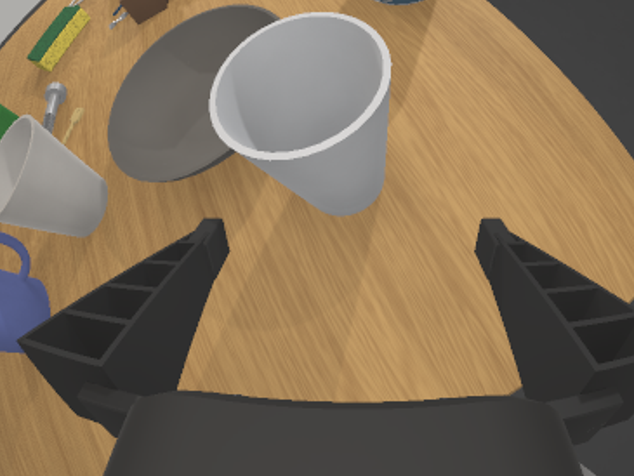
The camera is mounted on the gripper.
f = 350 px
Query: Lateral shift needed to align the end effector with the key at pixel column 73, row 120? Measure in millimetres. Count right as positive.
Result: -315
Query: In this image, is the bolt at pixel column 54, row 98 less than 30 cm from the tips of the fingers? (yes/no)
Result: No.
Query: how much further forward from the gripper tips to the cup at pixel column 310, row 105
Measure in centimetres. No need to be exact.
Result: 8
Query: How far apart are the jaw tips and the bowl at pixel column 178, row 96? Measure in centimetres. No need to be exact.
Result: 23
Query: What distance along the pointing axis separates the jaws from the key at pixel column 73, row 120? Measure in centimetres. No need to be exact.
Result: 19
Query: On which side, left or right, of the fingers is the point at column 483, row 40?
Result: right
